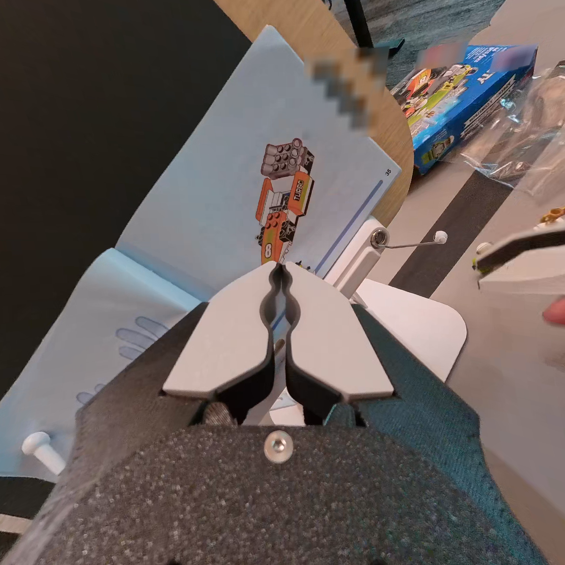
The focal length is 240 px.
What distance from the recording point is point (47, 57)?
9.6 centimetres

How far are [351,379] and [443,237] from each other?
26.1 centimetres

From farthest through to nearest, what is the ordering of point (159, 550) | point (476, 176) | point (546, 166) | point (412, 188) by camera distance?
1. point (412, 188)
2. point (476, 176)
3. point (546, 166)
4. point (159, 550)

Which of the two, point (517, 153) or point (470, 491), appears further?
point (517, 153)

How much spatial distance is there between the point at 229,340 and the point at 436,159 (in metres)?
0.37

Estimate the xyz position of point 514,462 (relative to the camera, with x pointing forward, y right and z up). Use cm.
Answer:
(18.8, 18.2, -14.1)

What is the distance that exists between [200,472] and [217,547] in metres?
0.01

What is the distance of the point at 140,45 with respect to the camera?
0.338 feet

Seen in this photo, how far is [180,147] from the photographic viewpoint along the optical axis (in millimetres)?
114

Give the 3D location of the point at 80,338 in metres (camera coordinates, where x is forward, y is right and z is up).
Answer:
(0.117, -0.098, -0.027)

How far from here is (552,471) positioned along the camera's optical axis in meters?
0.18

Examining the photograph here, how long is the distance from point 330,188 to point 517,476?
25.9 centimetres

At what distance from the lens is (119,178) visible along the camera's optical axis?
0.363ft

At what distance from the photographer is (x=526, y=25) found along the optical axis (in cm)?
33.8

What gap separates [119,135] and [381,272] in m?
0.30

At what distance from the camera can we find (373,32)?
188.2 cm

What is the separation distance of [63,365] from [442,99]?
1.505 ft

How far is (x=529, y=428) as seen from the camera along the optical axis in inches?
7.50

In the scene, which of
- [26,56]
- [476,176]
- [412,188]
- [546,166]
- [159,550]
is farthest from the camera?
[412,188]

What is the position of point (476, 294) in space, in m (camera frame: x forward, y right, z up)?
(0.245, 0.199, -0.012)

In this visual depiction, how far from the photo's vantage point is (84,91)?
10.1 cm

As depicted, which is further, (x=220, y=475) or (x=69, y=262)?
(x=69, y=262)

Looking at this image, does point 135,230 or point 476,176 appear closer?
point 135,230
